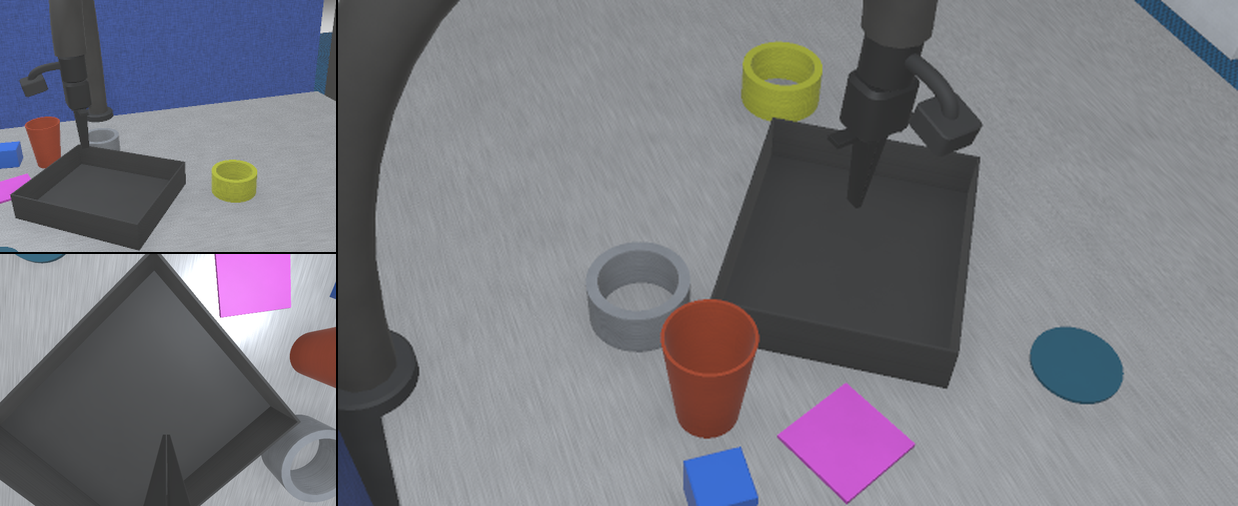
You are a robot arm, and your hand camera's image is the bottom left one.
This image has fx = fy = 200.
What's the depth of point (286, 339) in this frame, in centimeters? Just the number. 25.4
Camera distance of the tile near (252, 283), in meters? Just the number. 0.234
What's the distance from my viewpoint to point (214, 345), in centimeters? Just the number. 24.7
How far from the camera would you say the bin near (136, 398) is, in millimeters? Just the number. 255
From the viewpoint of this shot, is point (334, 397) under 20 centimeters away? no
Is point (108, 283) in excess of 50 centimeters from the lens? no
